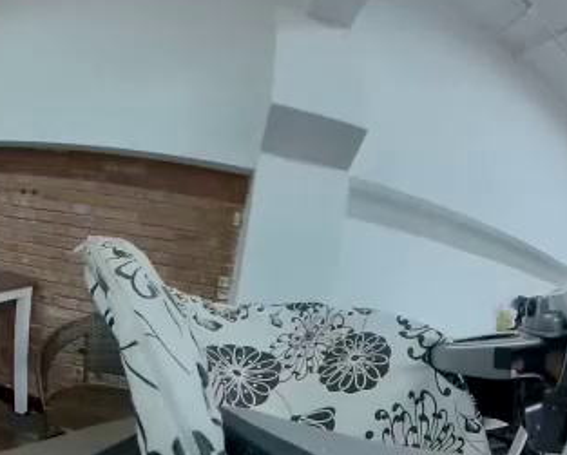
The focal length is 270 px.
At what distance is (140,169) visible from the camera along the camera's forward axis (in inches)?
47.12

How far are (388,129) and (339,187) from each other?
43.8 centimetres

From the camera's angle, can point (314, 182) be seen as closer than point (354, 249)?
Yes

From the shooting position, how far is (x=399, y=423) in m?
0.216

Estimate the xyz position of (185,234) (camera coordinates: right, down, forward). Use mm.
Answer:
(-455, 28, 1229)

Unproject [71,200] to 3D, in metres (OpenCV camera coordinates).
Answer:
(-1.011, -0.167, 1.077)

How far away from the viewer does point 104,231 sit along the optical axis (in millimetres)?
1112

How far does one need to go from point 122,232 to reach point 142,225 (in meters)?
0.104

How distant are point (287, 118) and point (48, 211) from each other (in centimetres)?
120.5

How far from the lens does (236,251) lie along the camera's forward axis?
4.240 feet

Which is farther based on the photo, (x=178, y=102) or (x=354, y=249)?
(x=354, y=249)

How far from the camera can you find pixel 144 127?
109.3cm

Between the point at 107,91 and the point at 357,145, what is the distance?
1150mm

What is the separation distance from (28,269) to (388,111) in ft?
6.545

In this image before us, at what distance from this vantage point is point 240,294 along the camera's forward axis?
3.541 ft

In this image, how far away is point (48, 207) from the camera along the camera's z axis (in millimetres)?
1034

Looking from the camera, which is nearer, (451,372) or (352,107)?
(451,372)

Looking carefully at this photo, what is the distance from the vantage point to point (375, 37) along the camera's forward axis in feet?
4.705

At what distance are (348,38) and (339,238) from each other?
0.921 meters

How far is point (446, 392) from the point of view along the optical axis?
232 millimetres

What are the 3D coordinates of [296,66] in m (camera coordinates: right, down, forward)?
(0.077, -0.665, 1.099)
